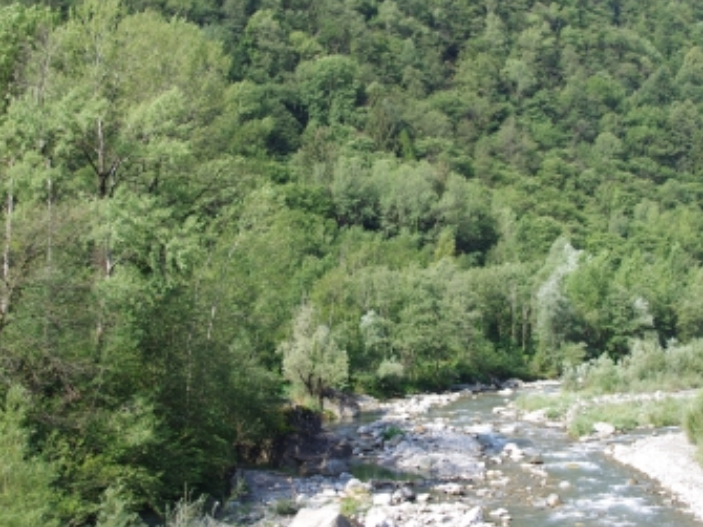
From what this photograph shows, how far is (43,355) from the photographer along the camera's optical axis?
1978cm

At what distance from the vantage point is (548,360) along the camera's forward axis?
72174mm

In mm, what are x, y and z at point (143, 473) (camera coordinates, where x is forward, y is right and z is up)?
(20631, -4740, -4819)

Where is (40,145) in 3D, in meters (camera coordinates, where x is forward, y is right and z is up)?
(23.47, -7.84, 2.95)

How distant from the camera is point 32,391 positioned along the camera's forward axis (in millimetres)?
19484

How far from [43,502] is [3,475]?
69 cm

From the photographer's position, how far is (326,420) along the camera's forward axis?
4432cm

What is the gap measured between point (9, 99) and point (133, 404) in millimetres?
10597

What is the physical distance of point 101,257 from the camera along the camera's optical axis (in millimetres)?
23956

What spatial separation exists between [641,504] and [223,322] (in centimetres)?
1390

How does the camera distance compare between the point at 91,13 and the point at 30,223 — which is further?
the point at 91,13

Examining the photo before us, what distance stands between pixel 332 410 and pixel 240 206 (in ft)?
59.4

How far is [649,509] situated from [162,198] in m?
17.2

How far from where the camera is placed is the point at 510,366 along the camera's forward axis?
2767 inches

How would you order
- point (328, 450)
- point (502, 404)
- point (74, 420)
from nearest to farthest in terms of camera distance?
point (74, 420) < point (328, 450) < point (502, 404)

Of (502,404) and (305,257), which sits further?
(305,257)

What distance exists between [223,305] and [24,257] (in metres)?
7.30

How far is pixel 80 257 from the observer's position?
23017 millimetres

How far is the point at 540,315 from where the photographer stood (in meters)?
71.4

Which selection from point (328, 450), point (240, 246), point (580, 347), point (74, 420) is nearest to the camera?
point (74, 420)

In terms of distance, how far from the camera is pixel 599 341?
77.0m

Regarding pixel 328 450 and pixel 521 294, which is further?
pixel 521 294

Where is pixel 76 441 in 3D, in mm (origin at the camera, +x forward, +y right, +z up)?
(19871, -5999, -3923)
